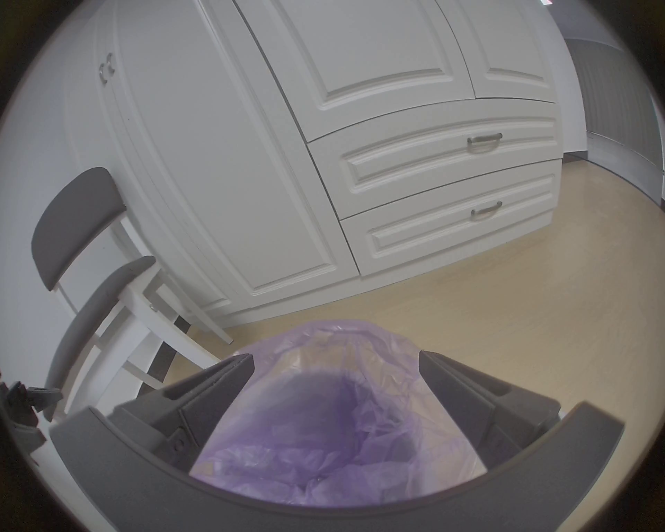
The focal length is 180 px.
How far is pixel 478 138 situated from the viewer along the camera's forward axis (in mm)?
280

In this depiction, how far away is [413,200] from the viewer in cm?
38.1

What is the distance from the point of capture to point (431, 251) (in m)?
0.464

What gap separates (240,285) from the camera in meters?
0.531

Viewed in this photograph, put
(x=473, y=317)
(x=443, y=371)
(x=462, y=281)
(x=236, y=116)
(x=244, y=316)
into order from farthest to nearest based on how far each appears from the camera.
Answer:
(x=244, y=316)
(x=462, y=281)
(x=473, y=317)
(x=236, y=116)
(x=443, y=371)

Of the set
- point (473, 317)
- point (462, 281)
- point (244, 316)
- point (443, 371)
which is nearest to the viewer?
point (443, 371)

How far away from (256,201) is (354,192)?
22.2 centimetres

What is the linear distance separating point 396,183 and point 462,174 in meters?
0.174

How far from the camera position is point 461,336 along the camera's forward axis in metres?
0.339

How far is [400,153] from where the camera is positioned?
12.60 inches

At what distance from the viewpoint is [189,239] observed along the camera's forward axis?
0.427 metres

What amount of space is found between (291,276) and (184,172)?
396 millimetres

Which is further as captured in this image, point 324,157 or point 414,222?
point 414,222

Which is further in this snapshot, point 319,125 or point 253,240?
point 253,240

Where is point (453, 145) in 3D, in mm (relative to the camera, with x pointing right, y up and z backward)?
(266, 266, -300)

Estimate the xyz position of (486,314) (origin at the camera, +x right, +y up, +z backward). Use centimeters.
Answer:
(37.1, -11.6, -34.4)

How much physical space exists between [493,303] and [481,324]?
73 mm

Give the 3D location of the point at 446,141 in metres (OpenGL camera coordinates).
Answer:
(0.244, 0.269, -0.297)

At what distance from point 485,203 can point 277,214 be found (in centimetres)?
54.2

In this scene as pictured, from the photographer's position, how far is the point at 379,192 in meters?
0.374

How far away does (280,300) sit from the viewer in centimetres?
58.2

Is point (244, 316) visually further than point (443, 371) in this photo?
Yes

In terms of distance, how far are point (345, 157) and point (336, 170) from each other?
0.033 m
